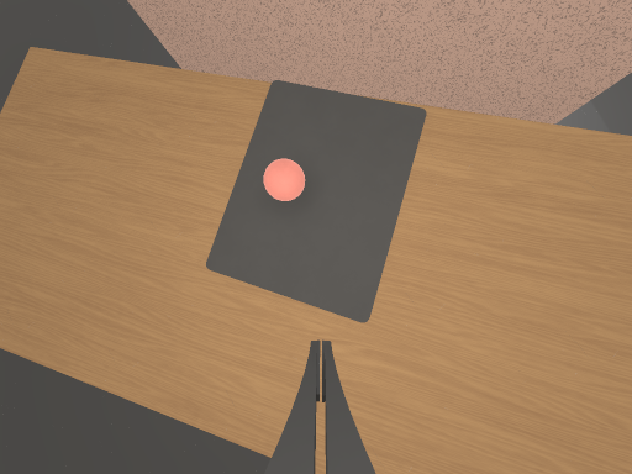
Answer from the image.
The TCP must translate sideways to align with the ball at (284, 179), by 55 mm to the left.
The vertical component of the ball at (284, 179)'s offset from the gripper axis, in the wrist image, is 35 mm up.
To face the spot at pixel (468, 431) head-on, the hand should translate 211 mm to the right and 290 mm down.
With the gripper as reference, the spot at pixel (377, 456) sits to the right.
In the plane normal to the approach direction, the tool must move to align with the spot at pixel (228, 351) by 151 mm to the left and 232 mm down.
